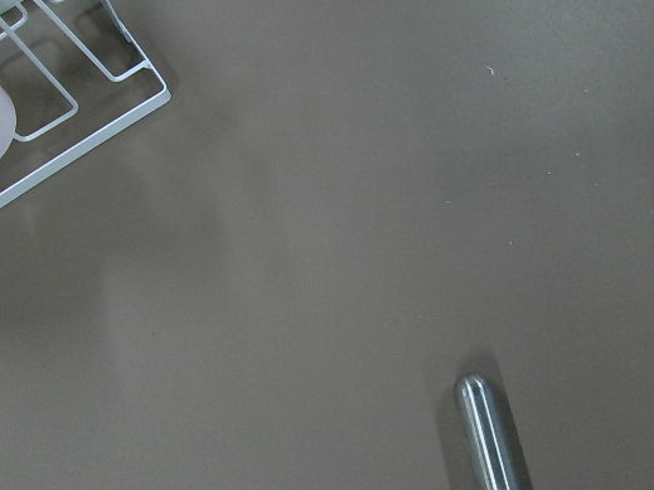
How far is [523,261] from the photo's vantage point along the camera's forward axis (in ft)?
1.285

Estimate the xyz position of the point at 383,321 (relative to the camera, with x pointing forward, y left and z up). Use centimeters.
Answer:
(37.9, -3.6, -4.9)

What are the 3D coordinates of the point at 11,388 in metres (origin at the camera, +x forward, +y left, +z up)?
(0.361, 0.194, -0.089)

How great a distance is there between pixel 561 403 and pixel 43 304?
0.334 metres

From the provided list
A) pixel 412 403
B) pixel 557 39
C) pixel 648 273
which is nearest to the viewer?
pixel 412 403

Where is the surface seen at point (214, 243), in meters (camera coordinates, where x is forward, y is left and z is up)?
(0.385, 0.074, 0.001)

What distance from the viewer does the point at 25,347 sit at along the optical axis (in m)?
0.366

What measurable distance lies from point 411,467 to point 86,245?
250 millimetres

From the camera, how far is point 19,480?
1.149 ft

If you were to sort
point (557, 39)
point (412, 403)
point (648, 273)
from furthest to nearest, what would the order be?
1. point (557, 39)
2. point (648, 273)
3. point (412, 403)

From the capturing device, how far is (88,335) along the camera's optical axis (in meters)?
0.370

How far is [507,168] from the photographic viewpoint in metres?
0.405

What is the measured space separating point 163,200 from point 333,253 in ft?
0.390

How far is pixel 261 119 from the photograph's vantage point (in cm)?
40.5

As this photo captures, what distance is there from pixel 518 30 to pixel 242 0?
0.203m

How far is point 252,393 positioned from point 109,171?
176mm

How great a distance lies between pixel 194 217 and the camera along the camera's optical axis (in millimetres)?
388

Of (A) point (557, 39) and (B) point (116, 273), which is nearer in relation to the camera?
(B) point (116, 273)

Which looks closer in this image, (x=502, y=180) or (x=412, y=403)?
(x=412, y=403)

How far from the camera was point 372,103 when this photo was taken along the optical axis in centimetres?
41.1

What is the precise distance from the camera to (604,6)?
0.435 m

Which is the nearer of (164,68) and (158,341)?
(158,341)

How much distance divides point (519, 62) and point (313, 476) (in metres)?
0.317
